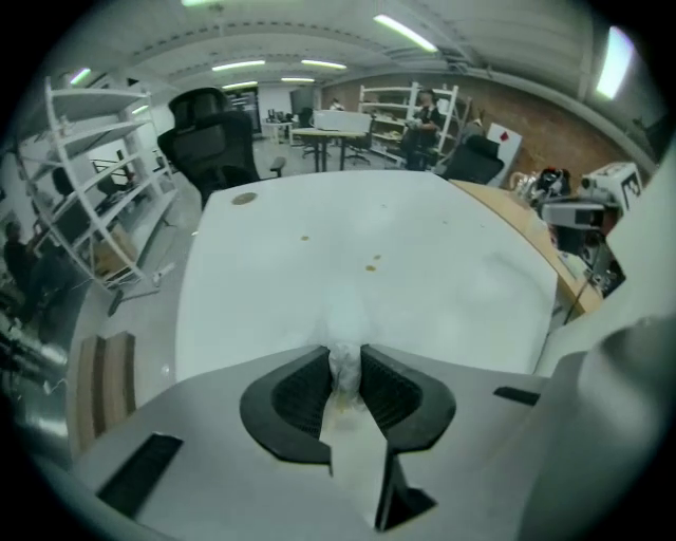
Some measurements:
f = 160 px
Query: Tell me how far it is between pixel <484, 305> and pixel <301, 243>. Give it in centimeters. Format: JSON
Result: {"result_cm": 26.4}
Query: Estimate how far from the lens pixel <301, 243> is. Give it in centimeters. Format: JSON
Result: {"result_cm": 21.6}
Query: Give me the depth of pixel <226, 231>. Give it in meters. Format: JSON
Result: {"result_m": 0.223}
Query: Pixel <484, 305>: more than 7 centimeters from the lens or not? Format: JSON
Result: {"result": true}
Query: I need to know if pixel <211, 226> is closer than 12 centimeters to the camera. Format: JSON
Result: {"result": false}
